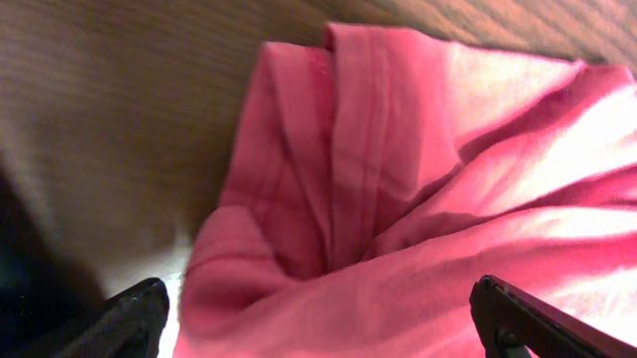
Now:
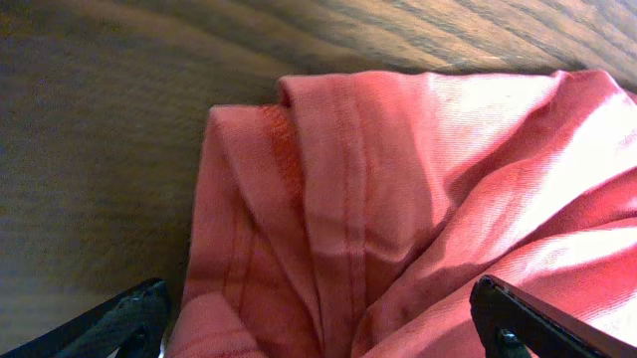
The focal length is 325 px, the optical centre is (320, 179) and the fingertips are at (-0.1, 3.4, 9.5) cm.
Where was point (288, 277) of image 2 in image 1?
[308, 201]
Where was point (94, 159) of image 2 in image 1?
[168, 75]
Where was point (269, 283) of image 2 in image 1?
[291, 205]
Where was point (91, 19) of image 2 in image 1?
out of view
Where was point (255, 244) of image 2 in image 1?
[284, 167]
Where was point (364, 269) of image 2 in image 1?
[375, 203]
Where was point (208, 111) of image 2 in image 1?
[262, 45]
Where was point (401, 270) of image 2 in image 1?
[408, 210]
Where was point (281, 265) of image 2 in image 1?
[304, 189]
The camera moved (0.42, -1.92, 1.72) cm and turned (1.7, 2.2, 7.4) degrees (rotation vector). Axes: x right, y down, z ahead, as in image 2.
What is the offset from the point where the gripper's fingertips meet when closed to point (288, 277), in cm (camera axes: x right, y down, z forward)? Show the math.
Match in image 1: (308, 201)
Lens distortion: small
Corrected for the turn = (308, 201) rotated by (-1.7, -2.2, -7.4) degrees = (299, 213)
Shift in y = 213 − 277 = -64 px
Pixels from centre = 213 − 179 = 34 px
Depth = (focal length × move down − pixels from centre × move ahead) / shift = (325 × (-1.92) − 34 × 1.72) / (-64) = (-624 − 58.48) / (-64) = -682.48 / (-64) = 10.7 cm
Right of the camera = (x − centre x) × depth / focal length = (288 − 320) × 10.7 / 325 = -1.1 cm
Down from the camera = (y − centre y) × depth / focal length = (277 − 179) × 10.7 / 325 = 3.2 cm
From the fingertips = (right, down, depth) − fingertips = (-1.1, 3.2, 10.7) − (-0.1, 3.4, 9.5) = (-1.0, -0.2, 1.2) cm
Between the fingers? maybe
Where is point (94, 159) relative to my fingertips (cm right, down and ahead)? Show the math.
Match in image 1: (168, 75)
Lens distortion: small
Corrected for the turn = (168, 75) rotated by (-1.7, -2.2, -7.4) degrees = (142, 105)
Shift in y = 105 − 159 = -54 px
Pixels from centre = 105 − 179 = -74 px
Depth = (focal length × move down − pixels from centre × move ahead) / shift = (325 × (-1.92) − (-74) × 1.72) / (-54) = (-624 − (-127.28)) / (-54) = -496.72 / (-54) = 9.2 cm
Right of the camera = (x − centre x) × depth / focal length = (94 − 320) × 9.2 / 325 = -6.4 cm
Down from the camera = (y − centre y) × depth / focal length = (159 − 179) × 9.2 / 325 = -0.6 cm
From the fingertips = (right, down, depth) − fingertips = (-6.4, -0.6, 9.2) − (-0.1, 3.4, 9.5) = (-6.3, -4.0, -0.3) cm
Between the fingers? no
